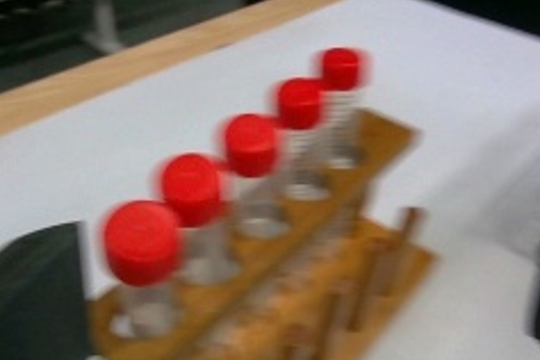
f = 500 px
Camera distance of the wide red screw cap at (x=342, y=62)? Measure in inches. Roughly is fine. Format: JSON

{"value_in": 8}

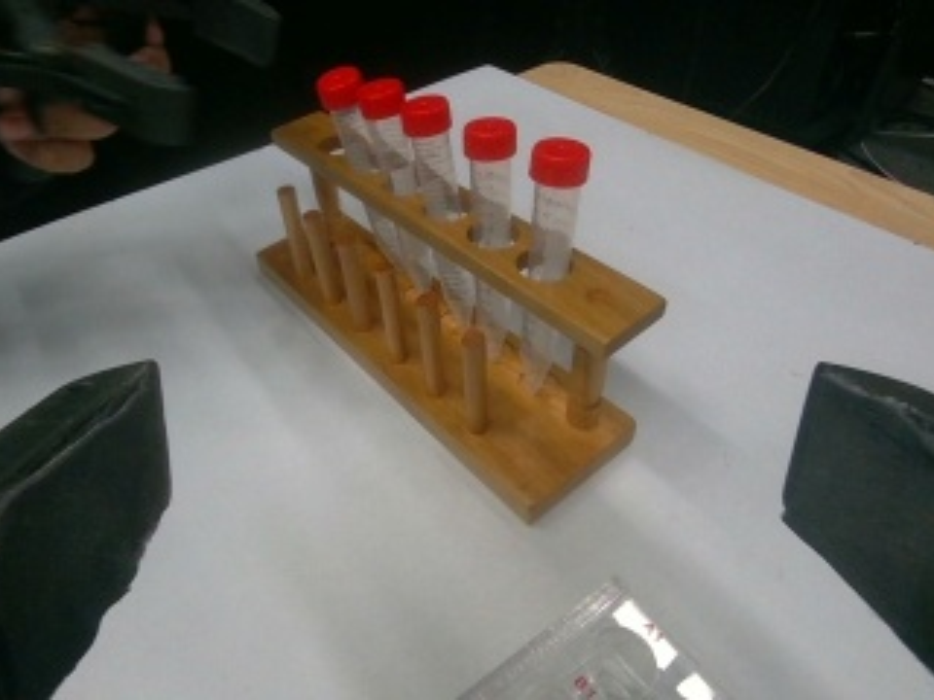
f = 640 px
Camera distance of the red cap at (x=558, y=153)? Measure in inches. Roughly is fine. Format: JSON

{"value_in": 9}

